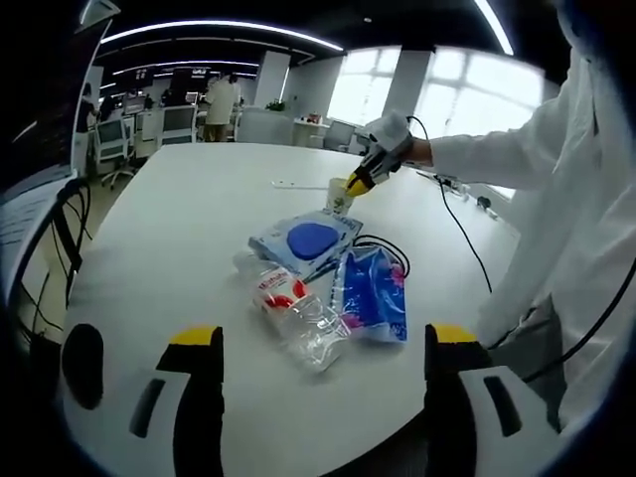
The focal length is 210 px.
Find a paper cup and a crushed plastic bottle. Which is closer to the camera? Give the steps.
Paper cup: pixel (339, 203), depth ≈ 46.2 cm
Crushed plastic bottle: pixel (314, 335), depth ≈ 19.4 cm
Compare the depths: 19.4 < 46.2
Closer to the camera: crushed plastic bottle
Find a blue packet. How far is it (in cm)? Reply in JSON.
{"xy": [368, 292], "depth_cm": 25.7}
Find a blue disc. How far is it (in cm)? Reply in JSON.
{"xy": [310, 238], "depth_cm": 36.5}
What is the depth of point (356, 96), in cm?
346.3
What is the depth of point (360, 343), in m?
0.233
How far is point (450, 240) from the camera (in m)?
0.570
